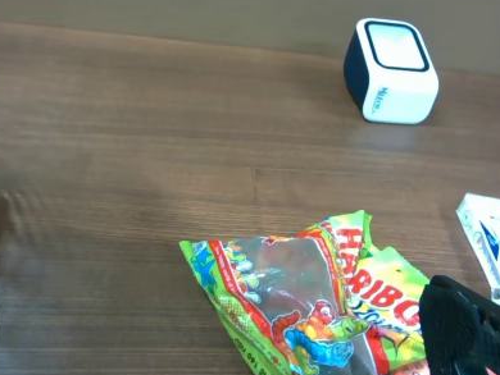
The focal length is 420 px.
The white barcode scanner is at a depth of 48.1cm.
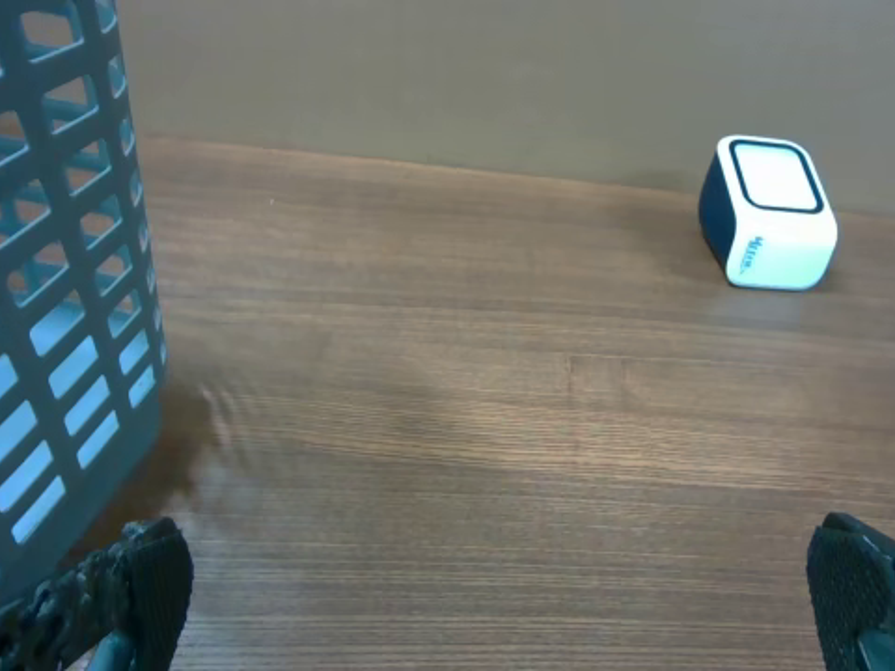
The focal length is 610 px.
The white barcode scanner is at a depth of 48.0cm.
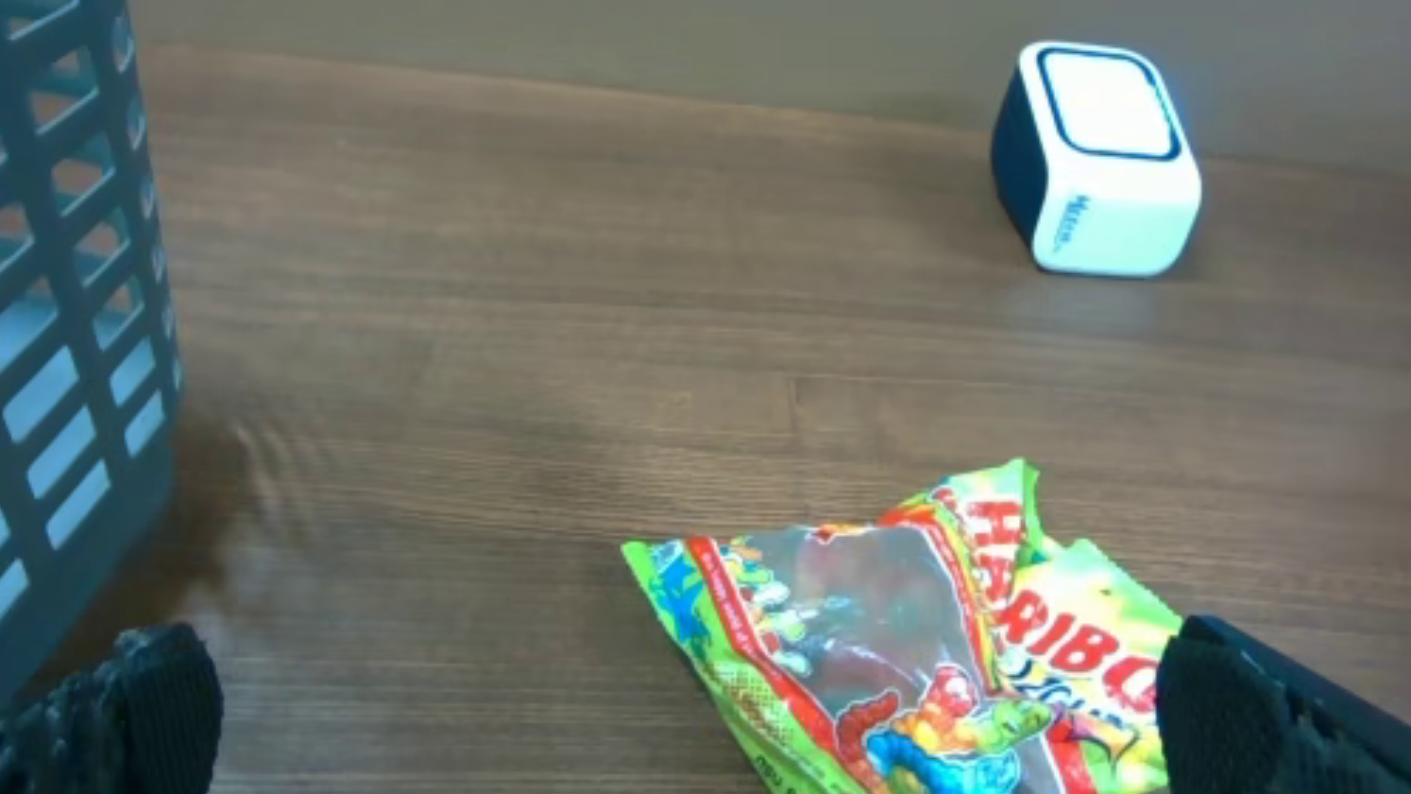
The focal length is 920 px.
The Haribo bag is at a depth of 26.7cm.
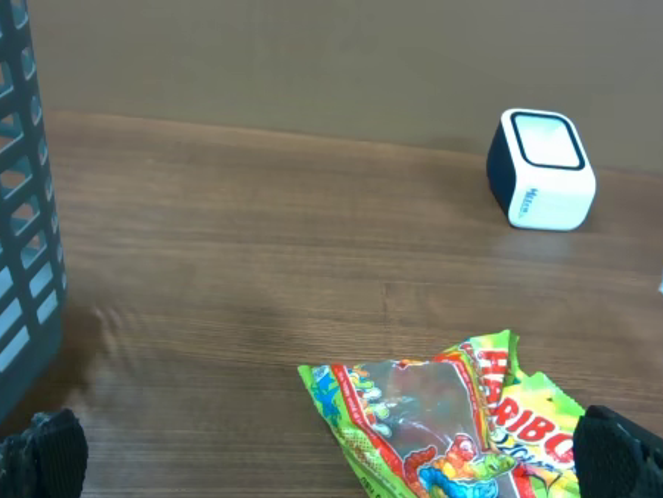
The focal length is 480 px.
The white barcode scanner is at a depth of 48.1cm.
